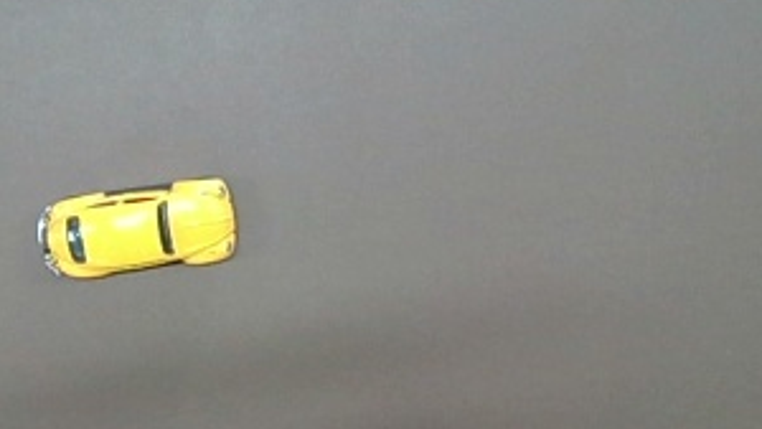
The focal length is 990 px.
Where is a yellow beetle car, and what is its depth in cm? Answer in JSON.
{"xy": [138, 224], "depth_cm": 53.9}
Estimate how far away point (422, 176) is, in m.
0.566
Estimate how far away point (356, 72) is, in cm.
55.5
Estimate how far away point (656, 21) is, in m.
0.552
